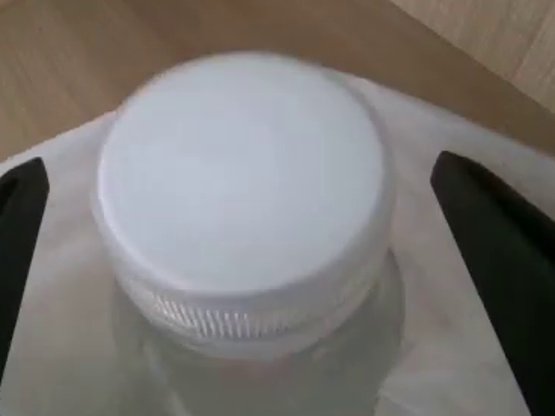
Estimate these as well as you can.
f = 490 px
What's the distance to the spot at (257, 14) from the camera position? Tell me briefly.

Estimated at 409 millimeters.

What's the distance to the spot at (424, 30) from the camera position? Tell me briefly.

Estimated at 355 millimeters.

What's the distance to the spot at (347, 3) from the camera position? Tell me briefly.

Estimated at 399 millimeters.

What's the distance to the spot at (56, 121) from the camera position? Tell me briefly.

Estimated at 339 millimeters.

